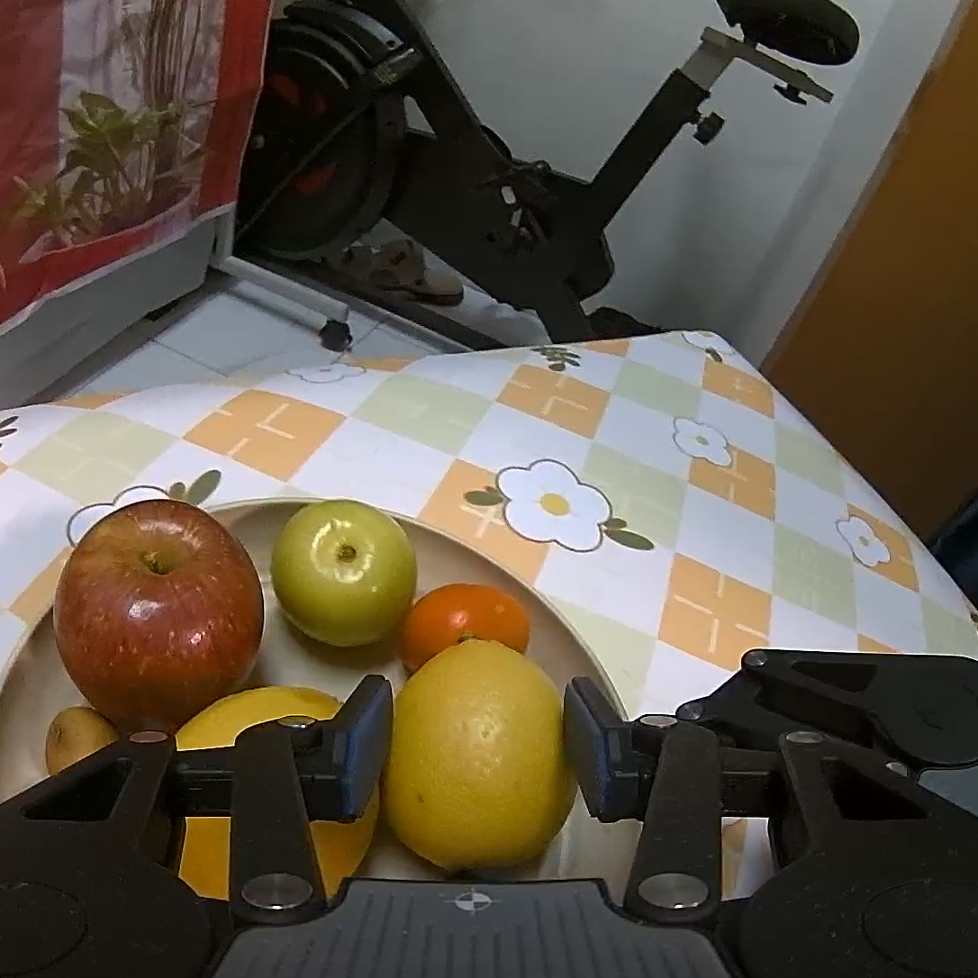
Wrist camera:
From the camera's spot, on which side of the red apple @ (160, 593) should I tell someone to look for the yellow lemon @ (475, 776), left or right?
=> right
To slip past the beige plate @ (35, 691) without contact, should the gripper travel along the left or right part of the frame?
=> right
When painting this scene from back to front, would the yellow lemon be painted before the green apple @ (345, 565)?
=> no
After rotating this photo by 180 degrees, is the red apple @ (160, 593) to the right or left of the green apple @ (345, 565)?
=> right
